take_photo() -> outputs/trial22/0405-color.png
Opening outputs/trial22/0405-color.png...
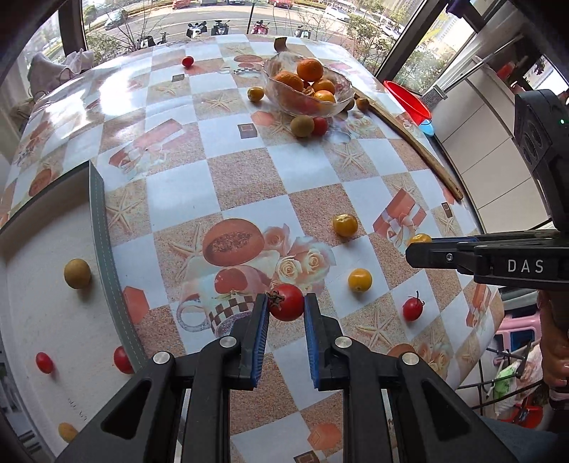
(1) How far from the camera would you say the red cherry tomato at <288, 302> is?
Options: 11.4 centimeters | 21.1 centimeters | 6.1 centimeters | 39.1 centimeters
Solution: 11.4 centimeters
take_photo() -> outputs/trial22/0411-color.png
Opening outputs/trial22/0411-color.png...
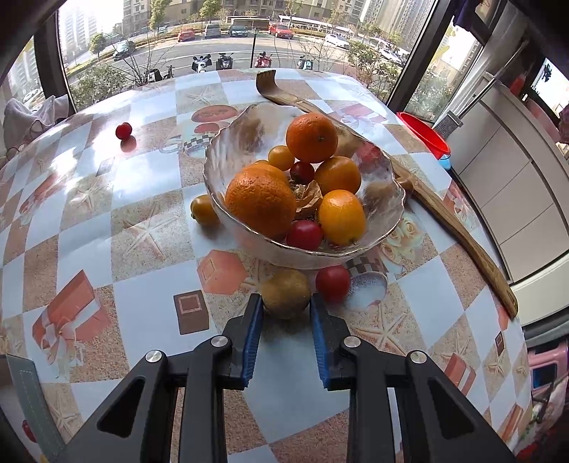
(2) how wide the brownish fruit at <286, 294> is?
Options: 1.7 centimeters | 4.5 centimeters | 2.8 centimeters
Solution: 2.8 centimeters
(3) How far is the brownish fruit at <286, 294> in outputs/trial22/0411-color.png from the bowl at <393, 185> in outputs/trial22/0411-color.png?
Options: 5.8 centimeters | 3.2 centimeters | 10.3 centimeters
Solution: 10.3 centimeters
